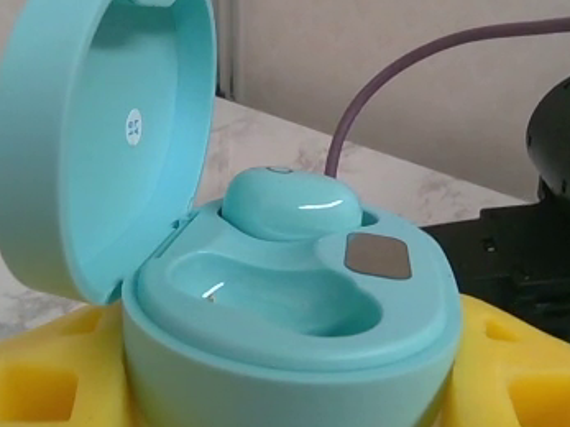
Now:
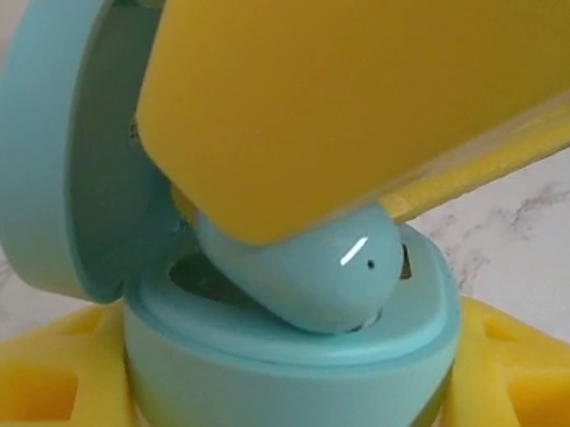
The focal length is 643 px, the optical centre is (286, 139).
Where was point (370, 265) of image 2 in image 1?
moved
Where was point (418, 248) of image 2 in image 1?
moved
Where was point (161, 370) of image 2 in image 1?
moved
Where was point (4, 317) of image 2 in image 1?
hidden
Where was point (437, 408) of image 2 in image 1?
on the gripper
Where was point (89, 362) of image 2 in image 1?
on the gripper
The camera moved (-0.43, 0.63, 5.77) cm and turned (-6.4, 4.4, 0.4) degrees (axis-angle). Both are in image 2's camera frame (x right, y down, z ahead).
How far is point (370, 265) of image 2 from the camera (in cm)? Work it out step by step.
In image 1: it moved, so can't triangulate
Depth ≈ 5.7 cm
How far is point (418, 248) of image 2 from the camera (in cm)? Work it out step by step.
In image 1: it moved, so can't triangulate
Depth ≈ 8.6 cm
